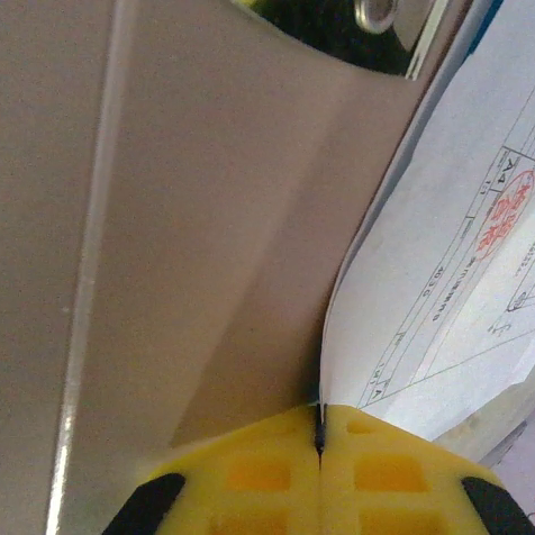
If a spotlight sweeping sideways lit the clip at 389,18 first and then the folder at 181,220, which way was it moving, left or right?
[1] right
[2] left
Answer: [2]
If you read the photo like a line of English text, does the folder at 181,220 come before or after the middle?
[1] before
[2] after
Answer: [1]
